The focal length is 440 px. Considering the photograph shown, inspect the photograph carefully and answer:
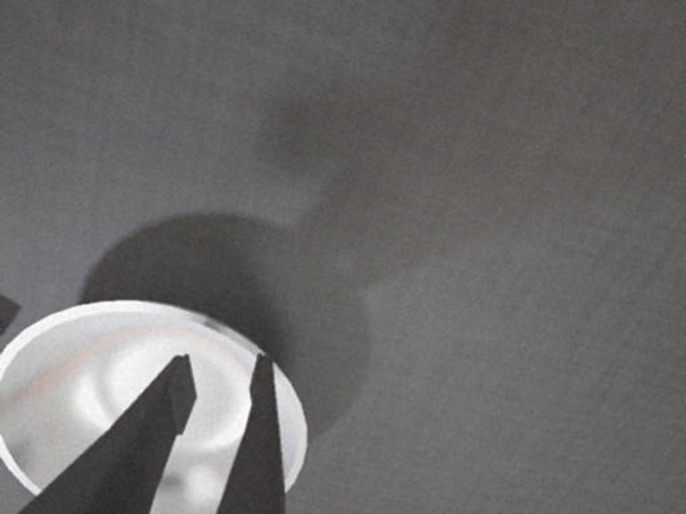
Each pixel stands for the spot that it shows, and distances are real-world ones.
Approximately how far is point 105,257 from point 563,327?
0.17 metres

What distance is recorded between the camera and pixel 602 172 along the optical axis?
5.63 inches

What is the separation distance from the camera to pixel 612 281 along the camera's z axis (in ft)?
0.52

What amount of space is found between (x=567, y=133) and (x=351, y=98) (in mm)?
68

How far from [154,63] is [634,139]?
0.15 meters

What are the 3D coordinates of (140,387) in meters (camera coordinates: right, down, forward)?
(-0.077, 0.049, 0.166)

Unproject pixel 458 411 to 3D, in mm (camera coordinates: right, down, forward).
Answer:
(48, 64, 181)

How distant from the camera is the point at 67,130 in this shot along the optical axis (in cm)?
13.3

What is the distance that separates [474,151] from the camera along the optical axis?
0.14 m

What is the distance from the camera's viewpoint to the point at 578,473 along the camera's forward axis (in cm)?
19.8

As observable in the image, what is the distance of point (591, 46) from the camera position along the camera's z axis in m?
0.13

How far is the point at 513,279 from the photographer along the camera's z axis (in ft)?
0.52

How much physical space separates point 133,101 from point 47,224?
5.1 cm

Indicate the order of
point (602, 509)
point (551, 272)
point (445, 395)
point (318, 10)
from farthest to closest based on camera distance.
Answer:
point (602, 509)
point (445, 395)
point (551, 272)
point (318, 10)

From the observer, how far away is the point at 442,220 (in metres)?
0.15

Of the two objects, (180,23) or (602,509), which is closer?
(180,23)

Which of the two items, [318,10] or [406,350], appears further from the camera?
[406,350]
